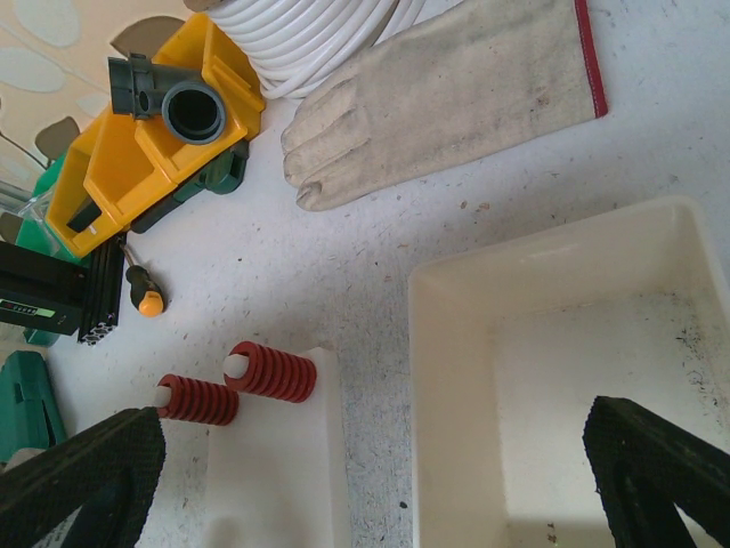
Prompt: How far is the cream tray at <451, 400> from where the fingertips are? (in centimeters) No need to be exact.
Response: 11 cm

